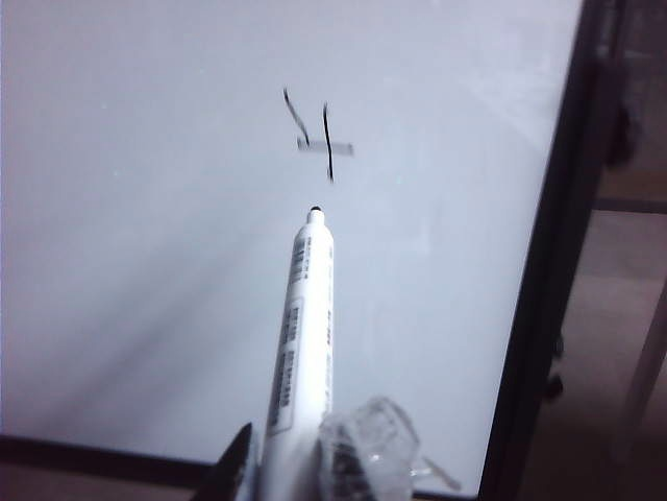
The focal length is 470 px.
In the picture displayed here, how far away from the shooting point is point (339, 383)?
1.637ft

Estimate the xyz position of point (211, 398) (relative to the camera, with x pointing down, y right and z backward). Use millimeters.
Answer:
(167, -144, -533)

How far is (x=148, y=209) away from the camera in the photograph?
1.418ft

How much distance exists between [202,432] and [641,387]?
1212mm

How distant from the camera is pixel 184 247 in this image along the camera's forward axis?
1.465 feet

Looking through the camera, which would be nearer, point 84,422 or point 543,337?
point 543,337

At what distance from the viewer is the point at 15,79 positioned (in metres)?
0.390

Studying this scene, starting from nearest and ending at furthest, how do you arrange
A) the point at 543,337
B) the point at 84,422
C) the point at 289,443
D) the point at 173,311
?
1. the point at 289,443
2. the point at 543,337
3. the point at 173,311
4. the point at 84,422

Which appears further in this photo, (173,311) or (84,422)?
(84,422)

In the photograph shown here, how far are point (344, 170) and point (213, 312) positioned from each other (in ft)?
0.664

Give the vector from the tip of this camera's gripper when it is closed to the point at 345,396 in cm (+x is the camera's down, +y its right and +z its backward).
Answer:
(11.9, 1.5, -41.0)

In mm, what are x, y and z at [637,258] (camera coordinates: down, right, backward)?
(49, 1556, -2489)

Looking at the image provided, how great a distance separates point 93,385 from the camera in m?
0.549

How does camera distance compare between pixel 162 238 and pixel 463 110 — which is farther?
pixel 162 238

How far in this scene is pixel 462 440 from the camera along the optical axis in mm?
515

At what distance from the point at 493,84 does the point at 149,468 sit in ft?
1.882

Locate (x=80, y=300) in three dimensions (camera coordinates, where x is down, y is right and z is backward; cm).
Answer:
(5.3, -26.7, -49.2)

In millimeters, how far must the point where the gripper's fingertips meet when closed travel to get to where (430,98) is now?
313

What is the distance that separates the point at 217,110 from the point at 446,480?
463 millimetres

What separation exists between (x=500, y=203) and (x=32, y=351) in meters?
0.524

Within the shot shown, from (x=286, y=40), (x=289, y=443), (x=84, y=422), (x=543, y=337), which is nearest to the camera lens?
(x=289, y=443)

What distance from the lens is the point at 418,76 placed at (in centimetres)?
35.3

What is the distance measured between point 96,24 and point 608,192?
3.193m

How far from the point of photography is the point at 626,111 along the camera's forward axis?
338 millimetres

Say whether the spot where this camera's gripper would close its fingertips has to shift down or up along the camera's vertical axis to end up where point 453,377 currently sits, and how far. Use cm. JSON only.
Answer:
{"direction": "down", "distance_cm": 9.2}

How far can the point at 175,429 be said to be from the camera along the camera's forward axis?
56.4cm

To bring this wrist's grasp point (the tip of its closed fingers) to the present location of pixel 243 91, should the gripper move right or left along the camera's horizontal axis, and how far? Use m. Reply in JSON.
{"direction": "left", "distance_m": 0.067}
